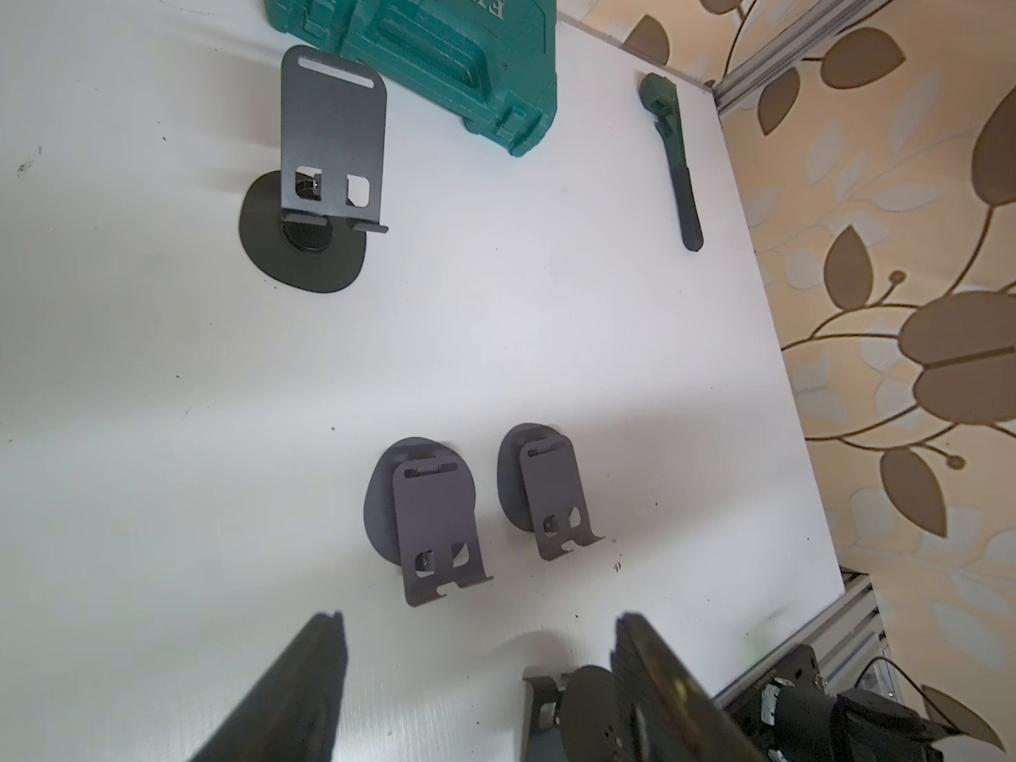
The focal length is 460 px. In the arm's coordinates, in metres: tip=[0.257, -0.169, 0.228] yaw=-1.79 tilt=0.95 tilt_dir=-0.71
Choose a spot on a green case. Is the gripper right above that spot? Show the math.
Green case: at (452, 31)
Where the gripper would land: (276, 577)
Gap right in the picture ≈ 0.068 m
Gap up in the picture ≈ 0.388 m
Picture right, in the arm's axes = (cos(yaw), sin(yaw)) = (cos(-1.79), sin(-1.79)) = (-0.217, -0.976)
Picture up, in the arm's axes = (-sin(yaw), cos(yaw)) = (0.976, -0.217)
Move = gap right × picture right + gap up × picture up = 0.068 × (-0.217, -0.976) + 0.388 × (0.976, -0.217) = (0.364, -0.151) m
Target = tip + move = (0.257, -0.169) + (0.364, -0.151) = (0.621, -0.320) m
Distance to move = √(0.364² + (-0.151)²) = 0.394 m
Lined up (within 0.02 m)? 0.394 ≥ 0.02, so no
